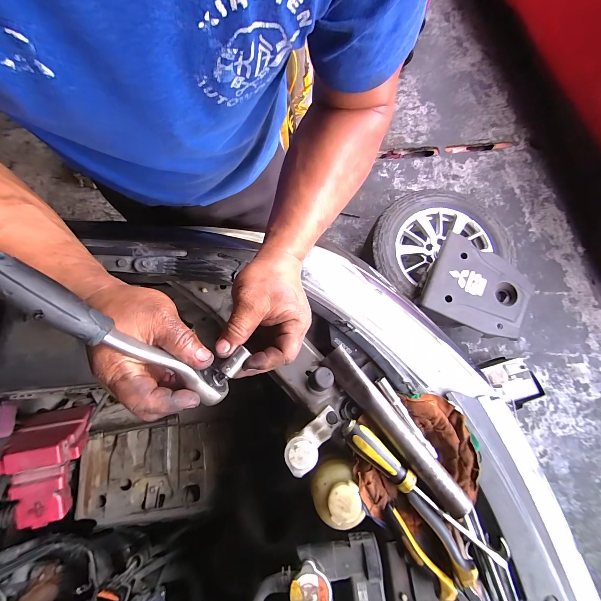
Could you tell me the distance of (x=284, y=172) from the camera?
12.63 inches

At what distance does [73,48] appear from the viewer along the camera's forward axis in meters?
0.17

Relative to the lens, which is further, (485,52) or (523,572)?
(485,52)

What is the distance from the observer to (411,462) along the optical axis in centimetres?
35.0

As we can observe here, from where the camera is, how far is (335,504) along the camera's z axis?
33.4 cm

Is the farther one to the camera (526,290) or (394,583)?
(526,290)

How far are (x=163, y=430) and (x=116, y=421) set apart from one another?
99 millimetres

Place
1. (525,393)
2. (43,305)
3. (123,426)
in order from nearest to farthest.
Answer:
(43,305) < (123,426) < (525,393)

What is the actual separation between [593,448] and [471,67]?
8.026ft

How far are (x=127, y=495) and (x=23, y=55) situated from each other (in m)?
0.63

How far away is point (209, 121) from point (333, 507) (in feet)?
1.44

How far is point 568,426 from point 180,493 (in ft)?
5.92

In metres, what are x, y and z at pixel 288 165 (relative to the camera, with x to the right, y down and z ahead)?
(-0.014, -0.154, 0.313)

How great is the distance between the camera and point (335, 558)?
33.5 cm

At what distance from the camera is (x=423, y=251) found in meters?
1.43

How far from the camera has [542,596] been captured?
342mm

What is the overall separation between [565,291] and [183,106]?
7.066ft

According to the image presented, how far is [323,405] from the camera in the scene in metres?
0.39

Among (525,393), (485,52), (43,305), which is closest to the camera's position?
(43,305)

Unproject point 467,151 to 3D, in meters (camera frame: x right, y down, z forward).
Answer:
(1.065, -0.951, 1.765)

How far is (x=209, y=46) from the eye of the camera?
18.5 centimetres

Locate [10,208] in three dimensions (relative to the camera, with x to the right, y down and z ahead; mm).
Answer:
(-250, -79, 238)
